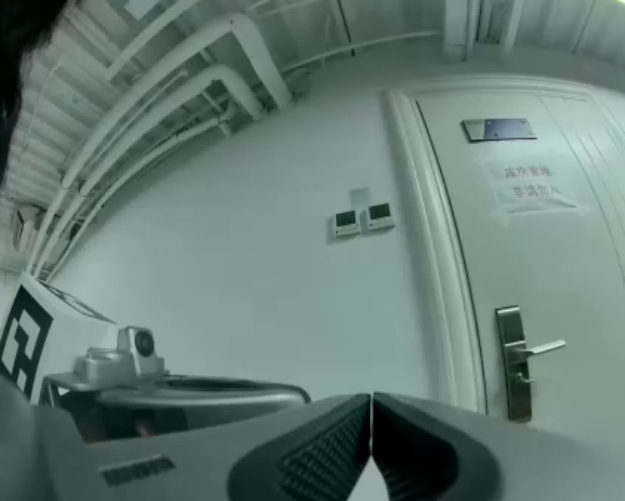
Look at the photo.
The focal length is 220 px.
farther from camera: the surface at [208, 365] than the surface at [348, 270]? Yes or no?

Yes

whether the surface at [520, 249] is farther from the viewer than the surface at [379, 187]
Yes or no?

No

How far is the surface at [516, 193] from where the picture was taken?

About 51.3 centimetres

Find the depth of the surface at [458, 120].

About 67.9 centimetres

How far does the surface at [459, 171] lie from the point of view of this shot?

About 61.5 centimetres

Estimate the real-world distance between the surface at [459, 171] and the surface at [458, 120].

About 24.9 centimetres

